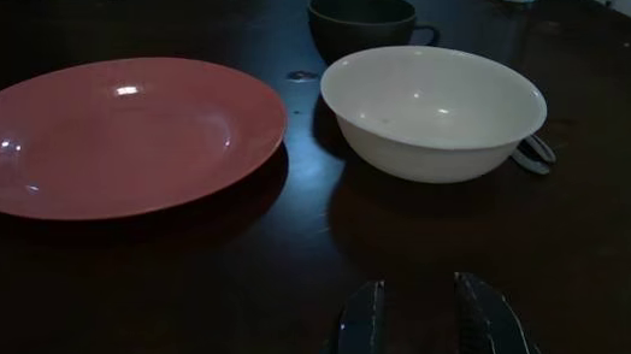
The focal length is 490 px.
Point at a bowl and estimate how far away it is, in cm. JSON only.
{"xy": [431, 113], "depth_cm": 38.8}
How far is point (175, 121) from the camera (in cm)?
38.7
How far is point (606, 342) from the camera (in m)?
0.24
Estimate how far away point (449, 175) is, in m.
0.30
